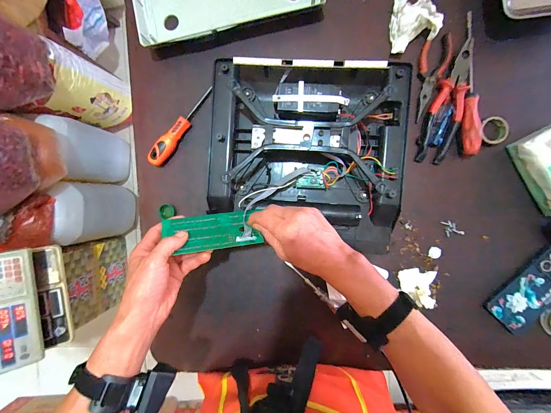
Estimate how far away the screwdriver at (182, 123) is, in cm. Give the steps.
Edge pixels: (211, 85), (151, 164)
Real size across the view: about 18.8 cm
Size in pixels = sqrt((211 - 151)^2 + (164 - 85)^2) = 99 px
Focal length: about 270 px
Distance from the camera = focal length * real size / size in pixels = 270 * 18.8 / 99 = 51.3 cm
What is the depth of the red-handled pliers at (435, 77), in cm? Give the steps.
Edge pixels: (448, 32), (415, 122)
Real size across the view: about 17.2 cm
Size in pixels = sqrt((448 - 415)^2 + (122 - 32)^2) = 96 px
Distance from the camera = focal length * real size / size in pixels = 270 * 17.2 / 96 = 48.4 cm
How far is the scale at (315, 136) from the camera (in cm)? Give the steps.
Edge pixels: (208, 154), (405, 154)
Real size across the view: about 34.6 cm
Size in pixels = 405 - 208 = 197 px
Distance from the camera = focal length * real size / size in pixels = 270 * 34.6 / 197 = 47.4 cm
